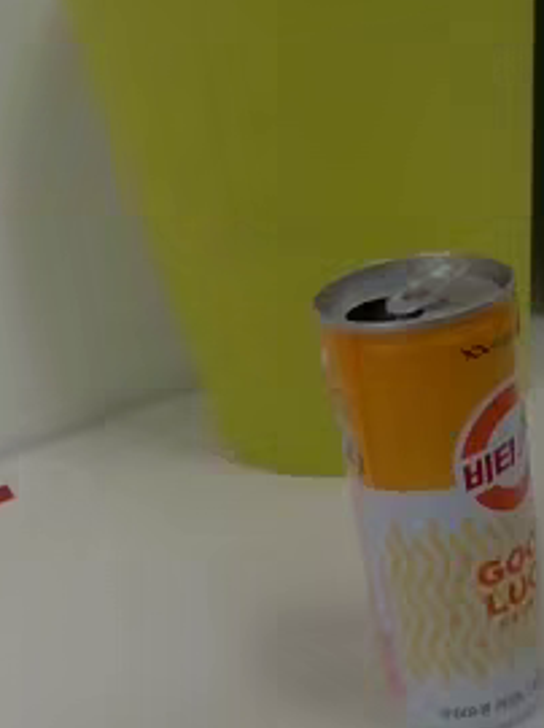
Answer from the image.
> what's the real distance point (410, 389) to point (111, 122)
Around 24.7 centimetres.
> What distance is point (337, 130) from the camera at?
Estimated at 41.0 centimetres.
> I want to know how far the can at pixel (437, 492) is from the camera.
Around 27.0 centimetres.
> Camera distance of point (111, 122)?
It's about 46.4 centimetres away.
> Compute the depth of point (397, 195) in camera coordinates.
The depth is 42.3 centimetres.
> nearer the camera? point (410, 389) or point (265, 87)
Going with point (410, 389).
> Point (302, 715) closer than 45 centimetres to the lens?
Yes.
